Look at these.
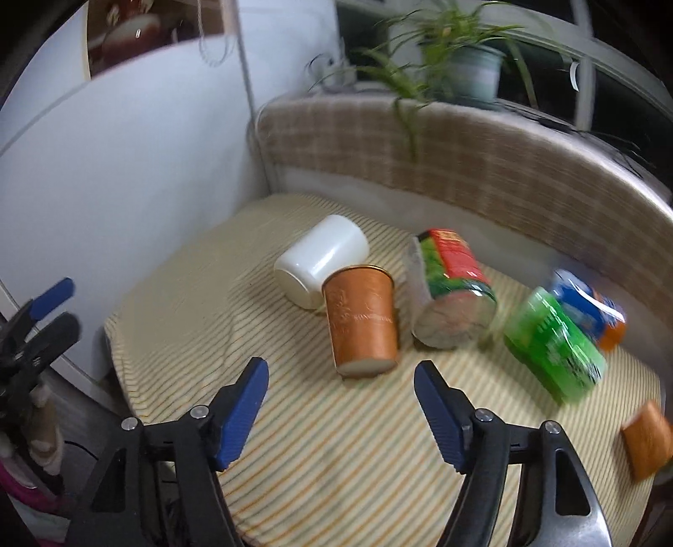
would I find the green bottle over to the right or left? Right.
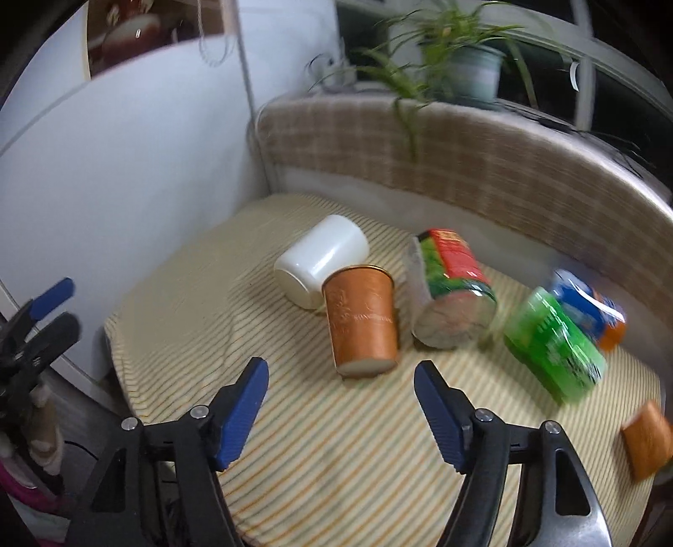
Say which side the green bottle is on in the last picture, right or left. Right.
